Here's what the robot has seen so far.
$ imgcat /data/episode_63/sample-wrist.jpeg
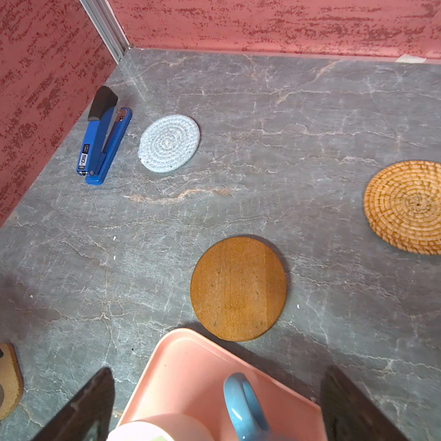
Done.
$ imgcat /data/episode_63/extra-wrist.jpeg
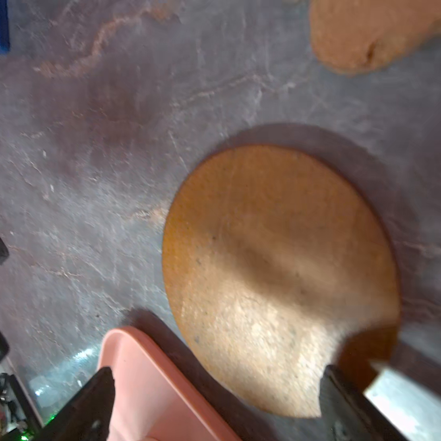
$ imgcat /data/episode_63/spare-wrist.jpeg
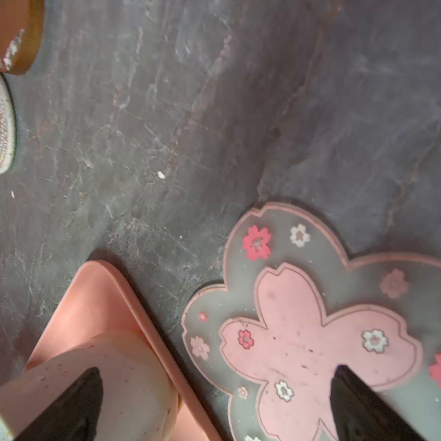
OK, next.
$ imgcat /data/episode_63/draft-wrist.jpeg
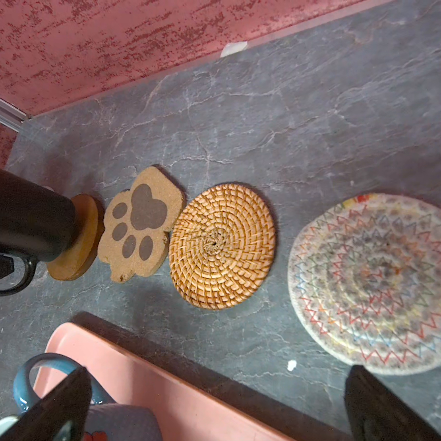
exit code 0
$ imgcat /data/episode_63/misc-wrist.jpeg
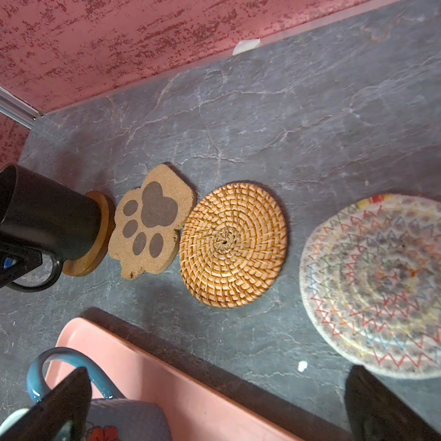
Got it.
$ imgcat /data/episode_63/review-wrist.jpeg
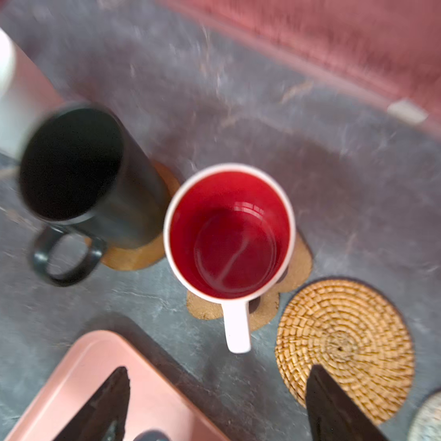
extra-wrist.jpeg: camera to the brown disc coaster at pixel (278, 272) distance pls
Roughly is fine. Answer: 11 cm.
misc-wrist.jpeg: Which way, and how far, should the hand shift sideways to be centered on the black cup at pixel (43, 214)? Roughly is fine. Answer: Left by 18 cm.
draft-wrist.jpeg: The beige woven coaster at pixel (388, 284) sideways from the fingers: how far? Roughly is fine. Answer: Right by 11 cm.
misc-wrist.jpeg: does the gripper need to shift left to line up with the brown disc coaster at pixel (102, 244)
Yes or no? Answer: Yes.
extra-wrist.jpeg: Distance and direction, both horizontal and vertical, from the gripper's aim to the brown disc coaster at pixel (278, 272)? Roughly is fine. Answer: Right by 3 cm, up by 2 cm.
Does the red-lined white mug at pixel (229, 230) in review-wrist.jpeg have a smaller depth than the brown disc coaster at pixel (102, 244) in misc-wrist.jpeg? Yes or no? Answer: Yes.
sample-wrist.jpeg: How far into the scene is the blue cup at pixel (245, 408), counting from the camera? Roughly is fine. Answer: 18 cm.
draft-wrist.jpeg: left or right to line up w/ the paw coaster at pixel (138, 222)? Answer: Left.
